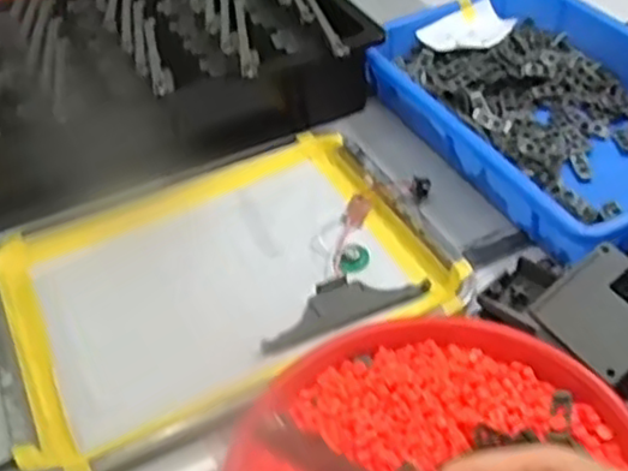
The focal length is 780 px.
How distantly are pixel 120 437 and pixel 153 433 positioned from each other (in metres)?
0.021

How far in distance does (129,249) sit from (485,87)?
1.259ft

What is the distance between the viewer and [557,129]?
0.759 metres

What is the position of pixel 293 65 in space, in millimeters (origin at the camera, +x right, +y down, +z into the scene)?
(-20, -168, 772)

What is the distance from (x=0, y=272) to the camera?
662mm

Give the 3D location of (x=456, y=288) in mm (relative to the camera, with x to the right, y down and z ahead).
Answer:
(111, 41, 609)

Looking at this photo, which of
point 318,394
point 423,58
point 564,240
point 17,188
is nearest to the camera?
point 318,394

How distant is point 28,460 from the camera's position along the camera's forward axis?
525 mm

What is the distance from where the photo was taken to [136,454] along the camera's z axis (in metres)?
0.528

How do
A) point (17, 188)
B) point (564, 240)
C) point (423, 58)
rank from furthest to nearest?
point (423, 58), point (17, 188), point (564, 240)

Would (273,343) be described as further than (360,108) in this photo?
No

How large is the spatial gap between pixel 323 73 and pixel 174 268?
0.850ft

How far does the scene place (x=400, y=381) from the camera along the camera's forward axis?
54.0cm

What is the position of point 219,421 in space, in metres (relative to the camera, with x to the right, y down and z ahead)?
(-0.065, 0.127, 0.541)

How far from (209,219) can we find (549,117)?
1.145ft

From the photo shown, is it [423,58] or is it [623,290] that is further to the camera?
[423,58]

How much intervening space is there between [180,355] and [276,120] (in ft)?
0.949

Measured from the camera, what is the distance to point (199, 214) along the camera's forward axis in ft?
2.355

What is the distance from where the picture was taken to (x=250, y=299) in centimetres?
63.3

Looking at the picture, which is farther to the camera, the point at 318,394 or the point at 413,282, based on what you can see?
the point at 413,282

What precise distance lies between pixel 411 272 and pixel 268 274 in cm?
11.8

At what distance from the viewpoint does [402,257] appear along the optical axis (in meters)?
0.657

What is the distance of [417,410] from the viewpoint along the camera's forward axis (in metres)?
0.520
